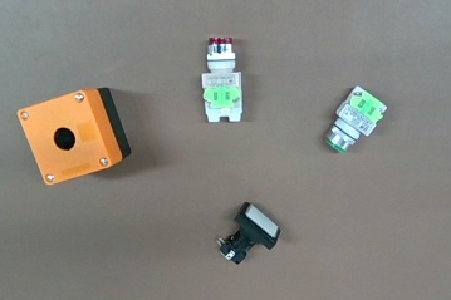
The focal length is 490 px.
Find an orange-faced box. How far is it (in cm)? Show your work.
Position in the image: (73, 131)
Edges: (32, 149), (120, 120)
Size in the image = sqrt((120 - 32)^2 + (149 - 120)^2) = 93 px
Real size: about 8.9 cm
Depth = focal length * real size / size in the image = 490 * 8.9 / 93 = 46.9 cm
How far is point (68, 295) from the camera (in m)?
0.570
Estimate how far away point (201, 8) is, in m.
0.486
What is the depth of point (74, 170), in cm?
46.6
